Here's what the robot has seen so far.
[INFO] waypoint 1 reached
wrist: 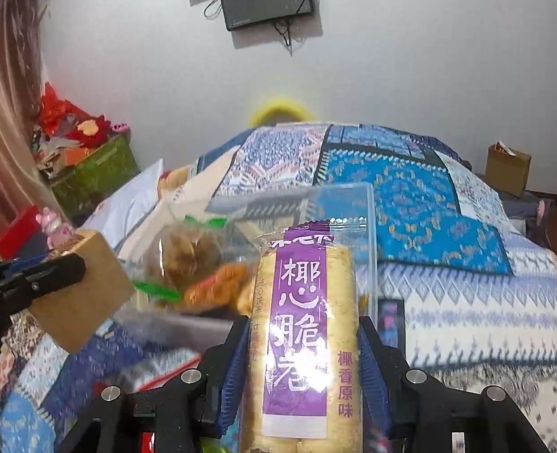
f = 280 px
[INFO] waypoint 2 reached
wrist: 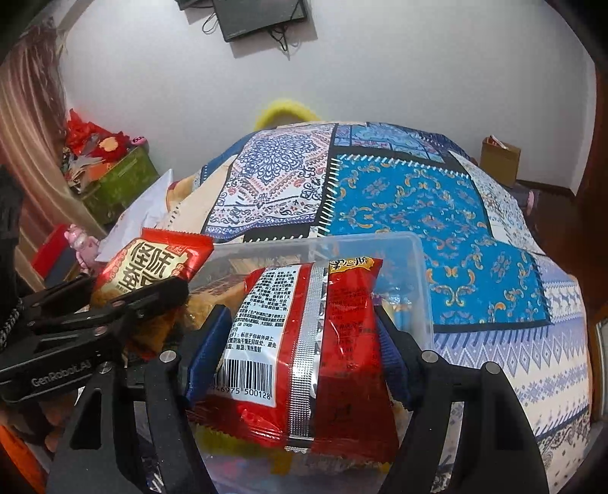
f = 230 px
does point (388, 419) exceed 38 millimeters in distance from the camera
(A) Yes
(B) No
A
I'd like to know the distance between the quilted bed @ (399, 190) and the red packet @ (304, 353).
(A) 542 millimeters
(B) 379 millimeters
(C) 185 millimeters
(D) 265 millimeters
D
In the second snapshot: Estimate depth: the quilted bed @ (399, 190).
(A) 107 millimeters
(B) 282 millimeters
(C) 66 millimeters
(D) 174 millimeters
B
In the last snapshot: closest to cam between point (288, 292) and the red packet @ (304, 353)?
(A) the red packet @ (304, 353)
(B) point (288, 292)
A
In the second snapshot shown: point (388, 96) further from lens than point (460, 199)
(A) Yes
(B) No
A
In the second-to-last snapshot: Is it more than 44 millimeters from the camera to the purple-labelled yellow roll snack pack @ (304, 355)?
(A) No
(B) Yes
B
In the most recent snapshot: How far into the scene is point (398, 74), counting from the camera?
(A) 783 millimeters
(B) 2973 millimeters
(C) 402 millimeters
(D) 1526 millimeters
A
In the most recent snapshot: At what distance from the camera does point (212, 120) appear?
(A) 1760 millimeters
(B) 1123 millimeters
B
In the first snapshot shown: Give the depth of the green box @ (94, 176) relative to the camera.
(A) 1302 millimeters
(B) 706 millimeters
A
